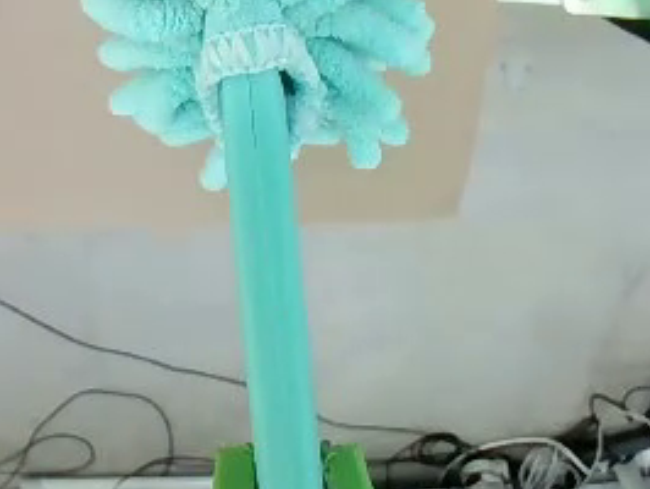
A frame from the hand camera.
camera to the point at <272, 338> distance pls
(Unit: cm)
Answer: Roughly 12.4 cm from the viewpoint.
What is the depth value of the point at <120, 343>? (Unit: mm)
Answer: Maybe 1673 mm.
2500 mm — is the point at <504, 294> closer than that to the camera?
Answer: yes
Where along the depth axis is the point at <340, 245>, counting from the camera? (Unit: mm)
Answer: I'd say 1594 mm.
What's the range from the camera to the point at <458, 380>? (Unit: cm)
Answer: Estimated at 183.2 cm.
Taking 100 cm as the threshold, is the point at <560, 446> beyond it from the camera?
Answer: yes
